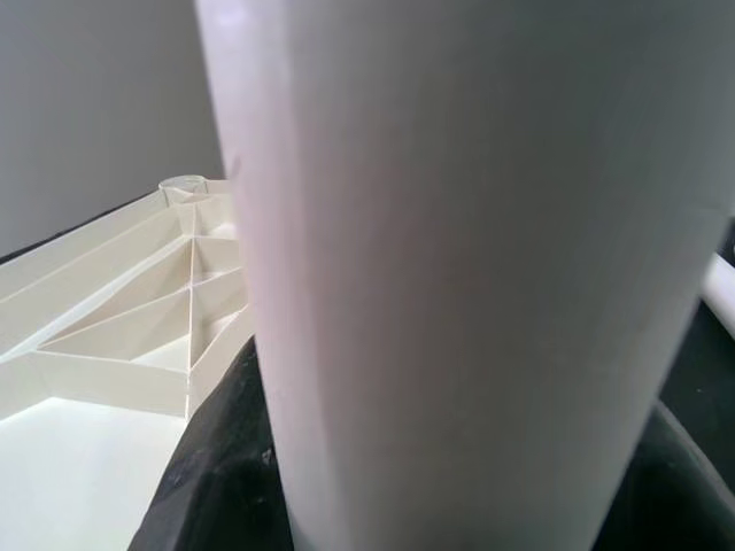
> Estimate depth: the point at (x=666, y=418).
6.6 centimeters
> Estimate depth: the point at (x=451, y=109).
4.2 centimeters
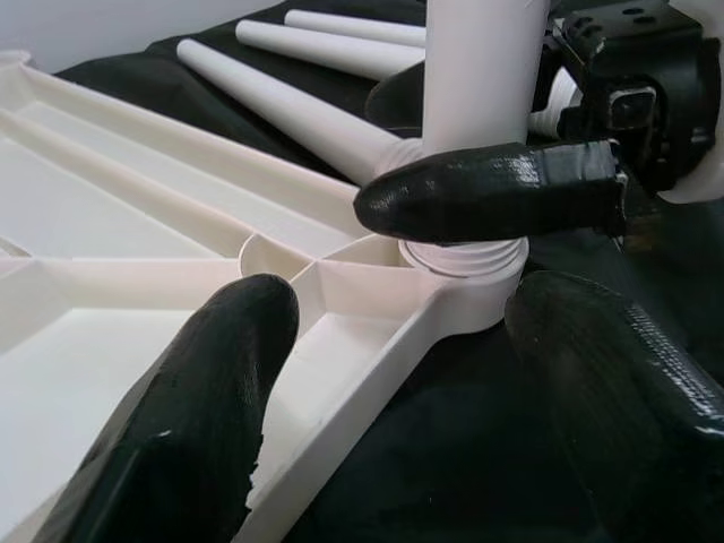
> Estimate depth: the point at (x=689, y=121).
11.7 centimeters
> Estimate depth: the point at (x=428, y=500).
15.3 centimeters
